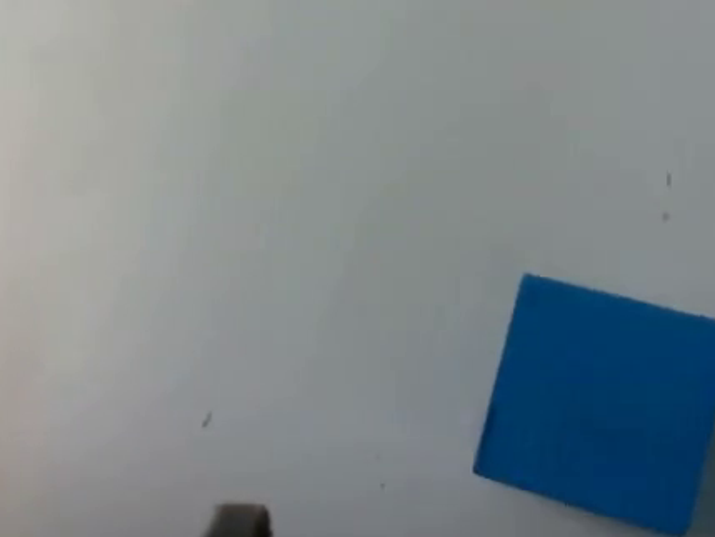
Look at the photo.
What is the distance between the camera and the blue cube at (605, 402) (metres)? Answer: 0.243 m
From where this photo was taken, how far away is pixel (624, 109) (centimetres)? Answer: 31.7 cm
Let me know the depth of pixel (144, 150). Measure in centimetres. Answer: 34.5 cm
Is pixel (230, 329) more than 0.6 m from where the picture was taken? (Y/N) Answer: N
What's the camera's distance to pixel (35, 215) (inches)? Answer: 13.7 in
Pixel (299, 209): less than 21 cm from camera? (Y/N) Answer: N
